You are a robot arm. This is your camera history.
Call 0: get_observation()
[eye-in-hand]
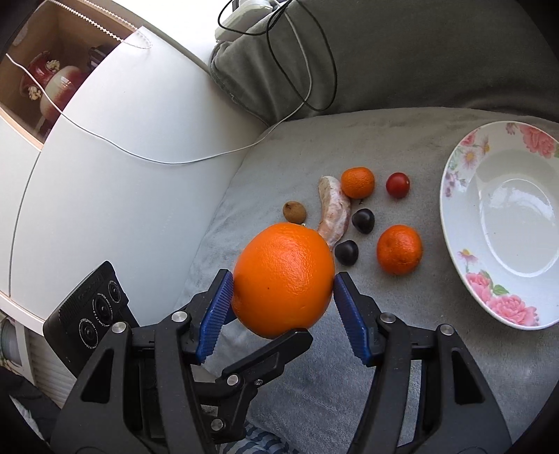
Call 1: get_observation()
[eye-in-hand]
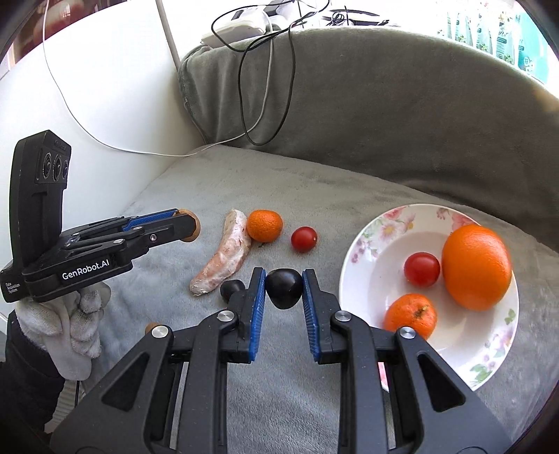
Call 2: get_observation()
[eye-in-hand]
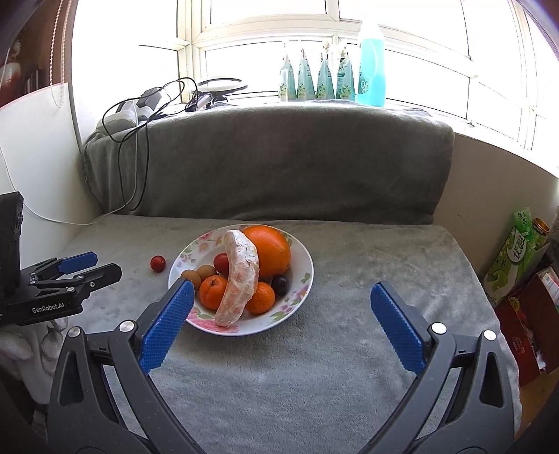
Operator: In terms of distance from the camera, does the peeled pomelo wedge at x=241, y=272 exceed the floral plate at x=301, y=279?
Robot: No
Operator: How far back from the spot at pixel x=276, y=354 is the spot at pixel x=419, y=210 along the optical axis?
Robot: 6.8 inches
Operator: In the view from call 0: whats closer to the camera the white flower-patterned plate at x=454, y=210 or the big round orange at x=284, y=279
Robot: The big round orange
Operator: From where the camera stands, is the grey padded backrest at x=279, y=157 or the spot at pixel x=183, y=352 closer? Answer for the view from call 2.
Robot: The spot at pixel x=183, y=352
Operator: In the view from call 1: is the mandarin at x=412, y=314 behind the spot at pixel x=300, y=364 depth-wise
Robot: No
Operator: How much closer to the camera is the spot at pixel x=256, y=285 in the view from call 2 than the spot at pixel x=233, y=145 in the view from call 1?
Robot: 7.8 inches
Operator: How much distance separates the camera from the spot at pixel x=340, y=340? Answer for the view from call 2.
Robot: 7.7 inches
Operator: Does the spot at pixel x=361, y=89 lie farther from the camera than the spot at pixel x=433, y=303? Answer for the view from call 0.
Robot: Yes
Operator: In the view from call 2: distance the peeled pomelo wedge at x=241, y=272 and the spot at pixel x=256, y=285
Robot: 0.9 inches
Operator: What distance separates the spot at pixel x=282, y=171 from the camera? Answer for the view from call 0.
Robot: 13.3 inches
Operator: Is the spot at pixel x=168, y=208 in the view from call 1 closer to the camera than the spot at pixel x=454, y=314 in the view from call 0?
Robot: No
